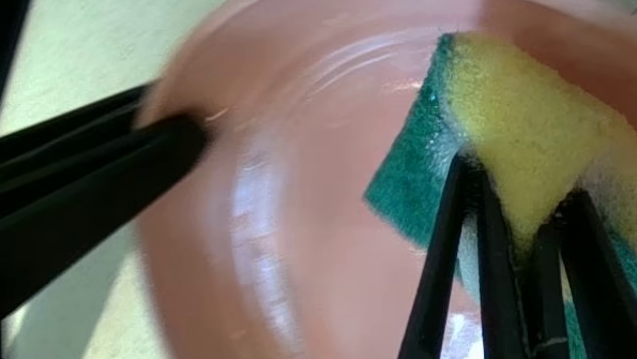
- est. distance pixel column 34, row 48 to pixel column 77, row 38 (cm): 5.6
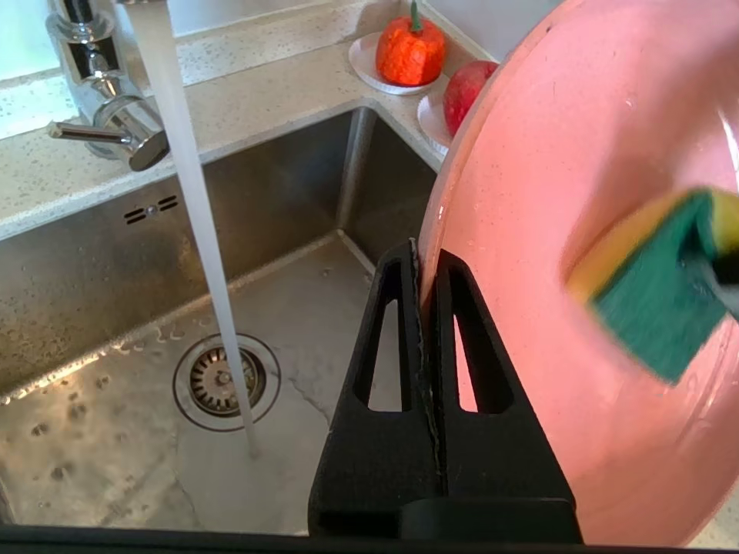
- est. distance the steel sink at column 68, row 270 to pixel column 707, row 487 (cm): 49.5
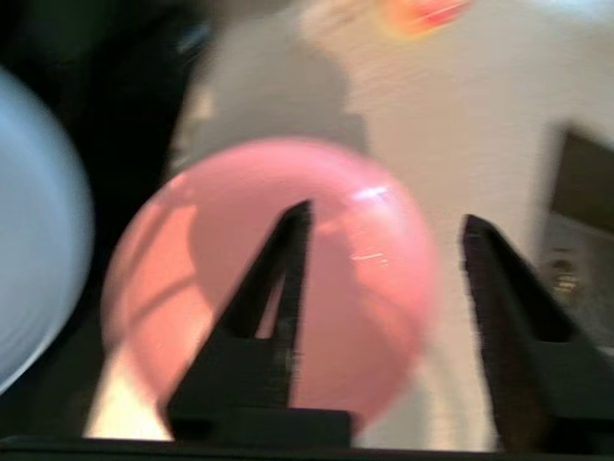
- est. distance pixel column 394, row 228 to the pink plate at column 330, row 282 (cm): 5.9
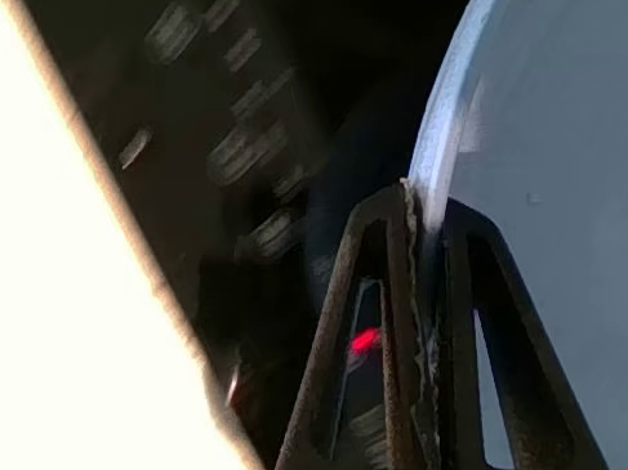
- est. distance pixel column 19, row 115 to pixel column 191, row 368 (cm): 10.3
